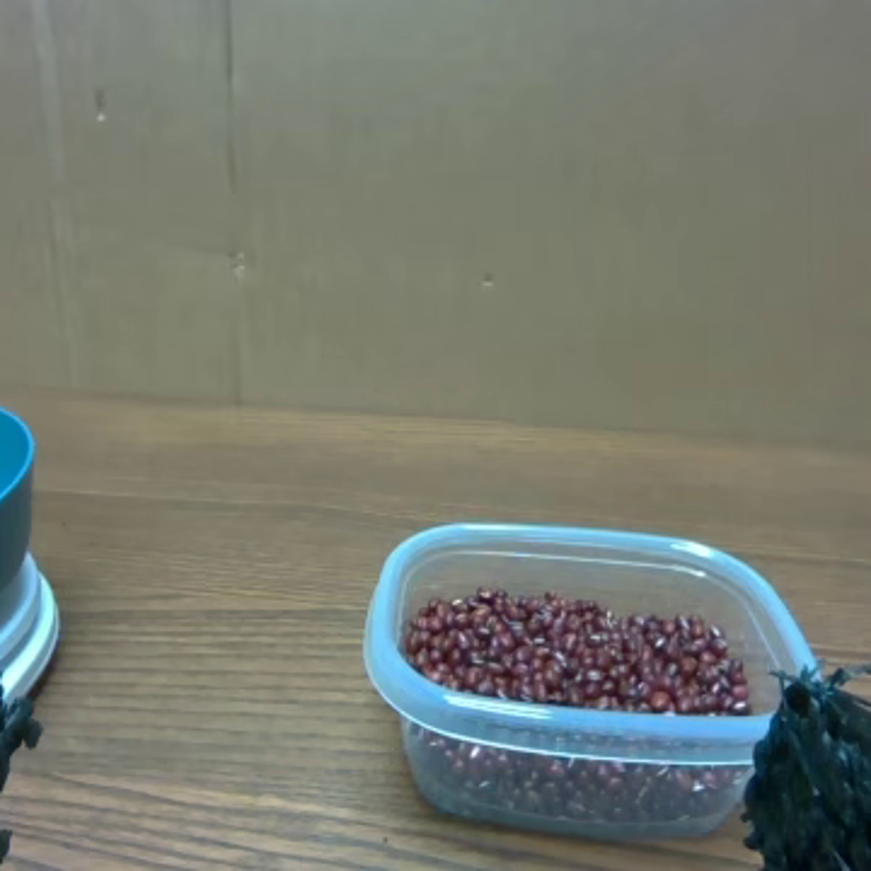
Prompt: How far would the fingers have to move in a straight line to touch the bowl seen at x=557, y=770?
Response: ~19.3 centimetres

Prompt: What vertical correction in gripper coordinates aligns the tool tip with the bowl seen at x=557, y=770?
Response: down 14.1 centimetres

